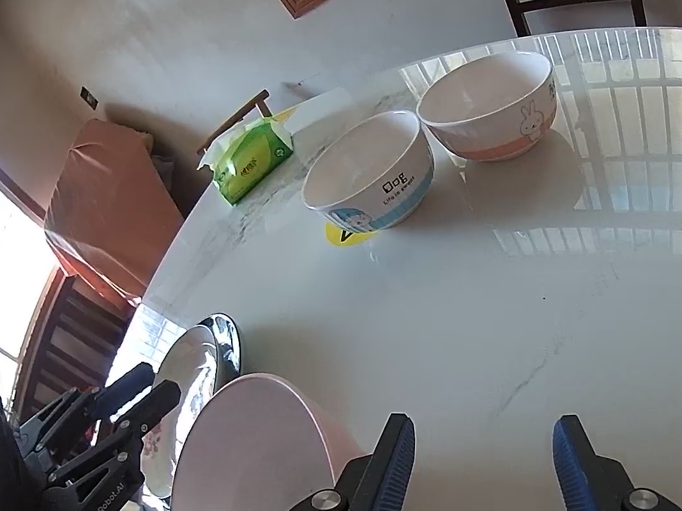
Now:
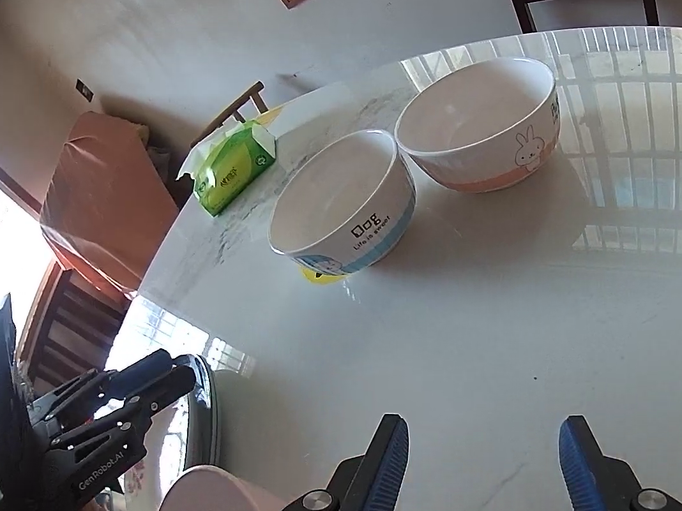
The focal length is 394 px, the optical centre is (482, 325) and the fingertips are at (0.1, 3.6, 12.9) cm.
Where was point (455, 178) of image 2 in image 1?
[469, 146]
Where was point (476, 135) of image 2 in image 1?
[487, 109]
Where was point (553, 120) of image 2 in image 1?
[551, 98]
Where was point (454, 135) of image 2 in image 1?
[468, 113]
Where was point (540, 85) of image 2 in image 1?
[539, 72]
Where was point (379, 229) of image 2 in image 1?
[405, 187]
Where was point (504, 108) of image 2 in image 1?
[508, 94]
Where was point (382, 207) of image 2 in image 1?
[408, 169]
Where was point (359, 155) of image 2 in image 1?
[384, 131]
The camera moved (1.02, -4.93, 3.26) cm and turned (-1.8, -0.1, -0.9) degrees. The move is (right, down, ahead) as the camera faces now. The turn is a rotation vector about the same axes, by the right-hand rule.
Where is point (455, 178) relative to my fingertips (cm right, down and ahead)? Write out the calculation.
Same point in image 1: (469, 146)
Lens distortion: too large to triangulate
Depth ≈ 23.2 cm
Right of the camera ≈ -1.7 cm
Down from the camera ≈ -9.1 cm
Offset = (right, down, depth) − fingertips = (-1.7, -9.1, 23.2) − (0.1, 3.6, 12.9) = (-1.8, -12.7, 10.3) cm
Between the fingers? no
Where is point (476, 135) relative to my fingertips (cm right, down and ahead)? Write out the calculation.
Same point in image 1: (487, 109)
Lens distortion: too large to triangulate
Depth ≈ 28.3 cm
Right of the camera ≈ -0.5 cm
Down from the camera ≈ -14.9 cm
Offset = (right, down, depth) − fingertips = (-0.5, -14.9, 28.3) − (0.1, 3.6, 12.9) = (-0.6, -18.5, 15.4) cm
Between the fingers? no
